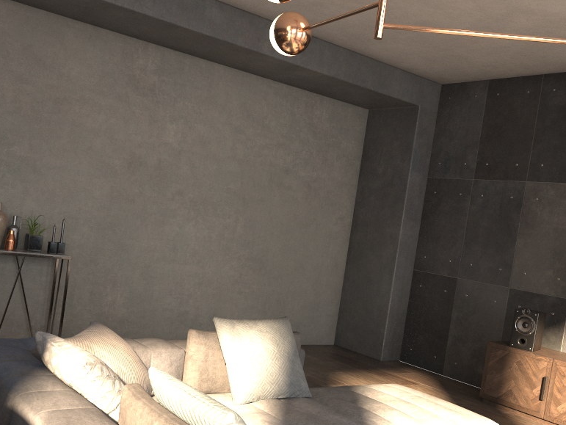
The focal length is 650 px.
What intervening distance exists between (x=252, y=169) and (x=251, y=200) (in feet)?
1.03

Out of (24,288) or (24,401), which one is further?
(24,288)

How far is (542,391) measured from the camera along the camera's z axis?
5308mm

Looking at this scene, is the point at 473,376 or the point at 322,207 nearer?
the point at 473,376

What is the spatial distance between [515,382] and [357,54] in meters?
3.32

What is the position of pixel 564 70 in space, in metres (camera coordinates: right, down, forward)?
(2.54, -1.28, 6.08)

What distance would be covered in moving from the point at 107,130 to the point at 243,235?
1.78 m

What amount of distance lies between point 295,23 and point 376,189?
458 cm

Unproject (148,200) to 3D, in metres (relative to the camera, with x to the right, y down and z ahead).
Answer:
(-1.24, -0.11, 5.93)

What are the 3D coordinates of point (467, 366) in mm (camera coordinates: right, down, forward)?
(1841, 1539, 6493)

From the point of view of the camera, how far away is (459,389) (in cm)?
618

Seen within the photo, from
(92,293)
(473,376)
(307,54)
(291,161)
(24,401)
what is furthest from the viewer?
(291,161)

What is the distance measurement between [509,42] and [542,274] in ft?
6.84

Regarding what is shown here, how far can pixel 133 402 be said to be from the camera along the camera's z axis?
2152mm

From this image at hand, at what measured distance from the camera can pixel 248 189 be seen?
6.62 metres

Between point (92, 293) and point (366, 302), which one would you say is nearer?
point (92, 293)

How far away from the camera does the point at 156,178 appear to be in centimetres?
596

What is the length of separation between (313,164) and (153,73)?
2.09 m

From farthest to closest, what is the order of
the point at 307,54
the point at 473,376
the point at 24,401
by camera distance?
the point at 473,376
the point at 307,54
the point at 24,401

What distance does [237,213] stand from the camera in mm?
6562

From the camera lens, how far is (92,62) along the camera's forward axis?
5.51 metres

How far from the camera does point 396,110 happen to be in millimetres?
7268

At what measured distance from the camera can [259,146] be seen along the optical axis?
263 inches
